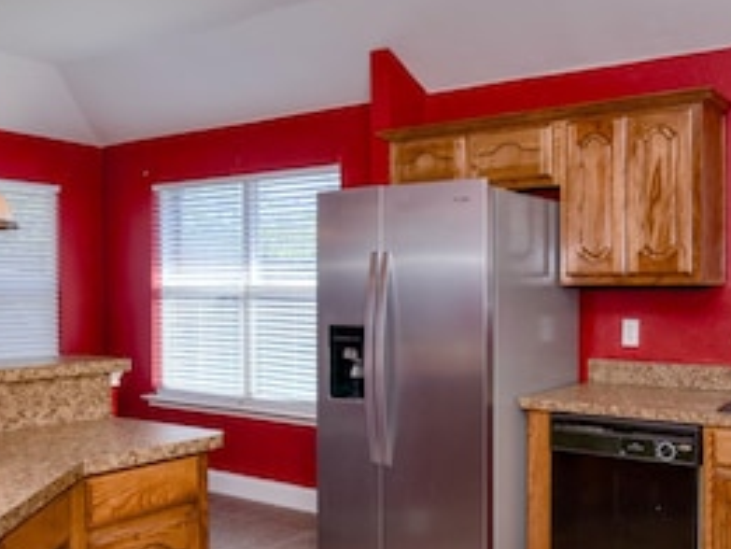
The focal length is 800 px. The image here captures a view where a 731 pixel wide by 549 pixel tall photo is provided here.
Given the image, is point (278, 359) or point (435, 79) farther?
point (278, 359)

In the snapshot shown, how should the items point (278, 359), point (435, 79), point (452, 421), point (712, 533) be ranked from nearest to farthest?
point (712, 533) → point (452, 421) → point (435, 79) → point (278, 359)

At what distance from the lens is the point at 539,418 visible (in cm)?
318

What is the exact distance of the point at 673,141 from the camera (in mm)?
3066

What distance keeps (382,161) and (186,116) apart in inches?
73.8

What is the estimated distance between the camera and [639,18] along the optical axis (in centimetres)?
334

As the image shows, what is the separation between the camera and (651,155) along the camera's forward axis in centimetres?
312

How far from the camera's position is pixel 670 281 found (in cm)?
309

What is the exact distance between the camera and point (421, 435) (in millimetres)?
3294

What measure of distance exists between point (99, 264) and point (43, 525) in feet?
14.8

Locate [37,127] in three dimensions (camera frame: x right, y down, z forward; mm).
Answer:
(-2078, -969, 5956)

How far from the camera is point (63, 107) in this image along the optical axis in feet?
19.5

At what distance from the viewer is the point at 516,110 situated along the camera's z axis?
389cm

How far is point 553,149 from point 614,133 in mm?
297

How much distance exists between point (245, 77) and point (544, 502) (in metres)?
3.11

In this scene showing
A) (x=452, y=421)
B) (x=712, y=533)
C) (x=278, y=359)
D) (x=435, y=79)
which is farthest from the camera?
(x=278, y=359)

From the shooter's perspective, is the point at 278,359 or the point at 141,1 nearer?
the point at 141,1

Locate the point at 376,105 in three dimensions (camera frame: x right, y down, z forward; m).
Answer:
(0.09, -0.87, 4.22)

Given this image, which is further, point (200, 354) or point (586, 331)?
point (200, 354)

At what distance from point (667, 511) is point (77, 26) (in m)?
4.00

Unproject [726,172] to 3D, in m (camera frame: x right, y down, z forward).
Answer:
(1.56, -0.45, 3.22)

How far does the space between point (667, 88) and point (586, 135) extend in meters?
0.50

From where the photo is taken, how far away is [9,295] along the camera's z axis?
587 centimetres
